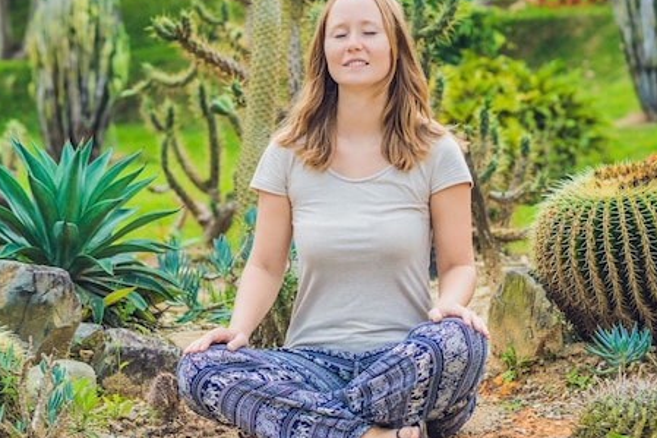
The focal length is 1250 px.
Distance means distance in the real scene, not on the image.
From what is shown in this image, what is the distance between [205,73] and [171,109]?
56 centimetres

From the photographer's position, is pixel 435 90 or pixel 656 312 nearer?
pixel 656 312

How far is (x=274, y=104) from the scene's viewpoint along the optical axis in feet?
24.1

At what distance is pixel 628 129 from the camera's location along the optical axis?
41.6ft

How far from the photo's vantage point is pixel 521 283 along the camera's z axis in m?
5.24

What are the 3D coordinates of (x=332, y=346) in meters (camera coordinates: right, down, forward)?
(0.02, 0.44, 4.29)

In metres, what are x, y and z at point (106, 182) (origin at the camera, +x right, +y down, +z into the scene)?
(-1.03, -0.17, 5.76)

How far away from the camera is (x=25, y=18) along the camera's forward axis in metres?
24.4

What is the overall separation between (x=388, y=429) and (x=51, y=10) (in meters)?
8.61

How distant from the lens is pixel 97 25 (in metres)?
12.0

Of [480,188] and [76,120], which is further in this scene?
[76,120]

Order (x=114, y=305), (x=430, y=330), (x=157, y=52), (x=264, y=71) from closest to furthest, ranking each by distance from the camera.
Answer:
(x=430, y=330) < (x=114, y=305) < (x=264, y=71) < (x=157, y=52)

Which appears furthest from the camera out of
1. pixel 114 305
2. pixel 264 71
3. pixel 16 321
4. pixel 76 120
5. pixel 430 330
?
pixel 76 120

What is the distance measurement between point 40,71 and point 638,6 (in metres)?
5.94

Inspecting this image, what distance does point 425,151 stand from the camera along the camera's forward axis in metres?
4.26

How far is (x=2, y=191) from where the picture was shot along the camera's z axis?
568 cm

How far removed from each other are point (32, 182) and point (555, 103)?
18.5 feet

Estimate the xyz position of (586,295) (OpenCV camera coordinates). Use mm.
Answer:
(1045, 309, 5053)

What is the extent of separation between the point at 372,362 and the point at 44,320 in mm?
1553

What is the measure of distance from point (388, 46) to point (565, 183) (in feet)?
4.79

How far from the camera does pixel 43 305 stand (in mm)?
5032

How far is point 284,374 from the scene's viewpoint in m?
4.09

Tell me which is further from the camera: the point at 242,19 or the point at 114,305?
the point at 242,19
